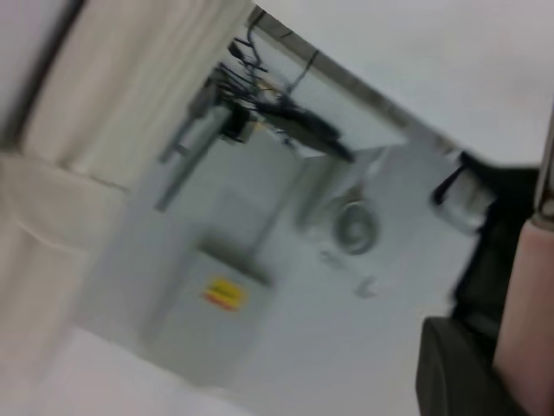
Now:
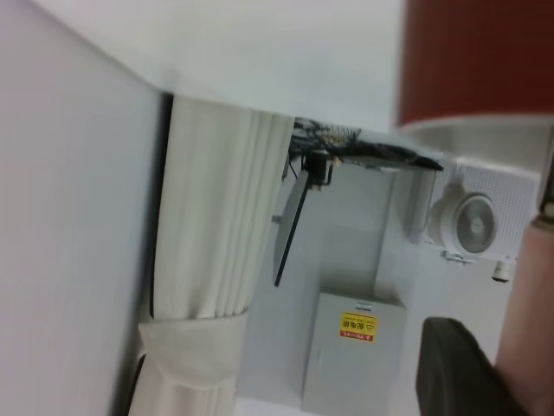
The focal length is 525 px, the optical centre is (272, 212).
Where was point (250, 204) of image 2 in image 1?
[168, 73]
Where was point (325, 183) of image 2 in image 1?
[240, 140]
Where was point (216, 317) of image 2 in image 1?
[90, 178]
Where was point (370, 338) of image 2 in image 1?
[231, 308]
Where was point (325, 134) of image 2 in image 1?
[260, 77]
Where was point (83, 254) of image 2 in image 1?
out of view
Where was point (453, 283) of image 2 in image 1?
[322, 282]
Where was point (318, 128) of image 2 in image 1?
[257, 65]
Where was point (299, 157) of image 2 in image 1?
[223, 103]
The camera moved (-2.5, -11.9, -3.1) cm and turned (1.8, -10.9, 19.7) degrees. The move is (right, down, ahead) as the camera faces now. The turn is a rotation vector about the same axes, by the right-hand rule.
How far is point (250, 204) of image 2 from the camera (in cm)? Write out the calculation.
Same point in image 1: (168, 73)
Lens distortion: small
Without the rotation = (168, 73) rotated by (-1.8, 10.9, -19.7) degrees = (231, 119)
Parallax in y = 119 - 204 = -85 px
Pixels from centre = 119 - 212 = -93 px
Depth = (focal length * move down - pixels from centre * move ahead) / parallax = (525 * (-11.9) - (-93) * (-3.1)) / (-85) = (-6247.5 - 288.3) / (-85) = -6535.8 / (-85) = 76.9 cm
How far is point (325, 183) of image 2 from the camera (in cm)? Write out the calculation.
Same point in image 1: (240, 140)
Lens distortion: small
Without the rotation = (240, 140) rotated by (-1.8, 10.9, -19.7) degrees = (319, 154)
Parallax in y = 154 - 183 = -29 px
Pixels from centre = 154 - 212 = -58 px
Depth = (focal length * move down - pixels from centre * move ahead) / parallax = (525 * (-11.9) - (-58) * (-3.1)) / (-29) = (-6247.5 - 179.8) / (-29) = -6427.3 / (-29) = 221.6 cm
